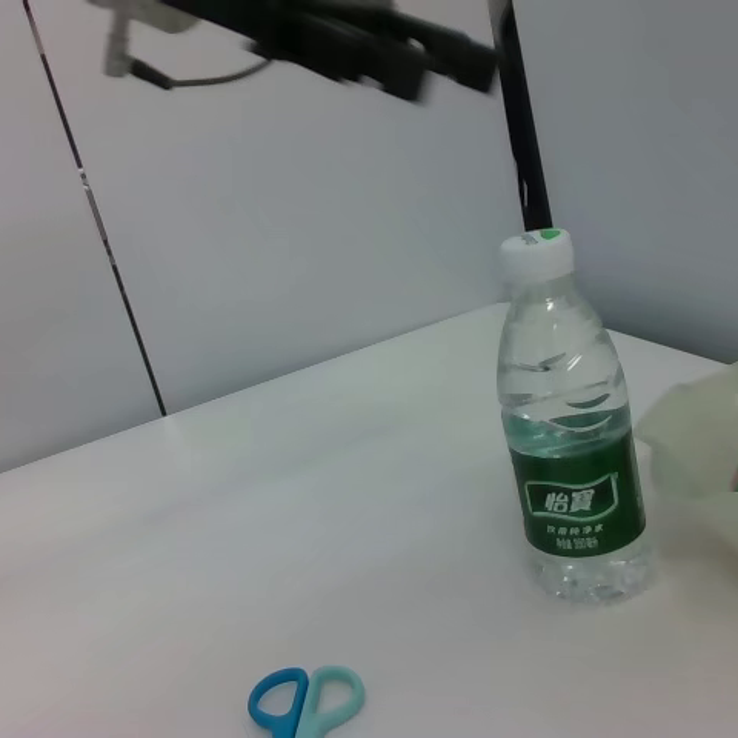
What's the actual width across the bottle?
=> Around 5.7 cm.
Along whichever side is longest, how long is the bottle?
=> Around 17.9 cm.
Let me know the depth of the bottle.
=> Around 41.7 cm.
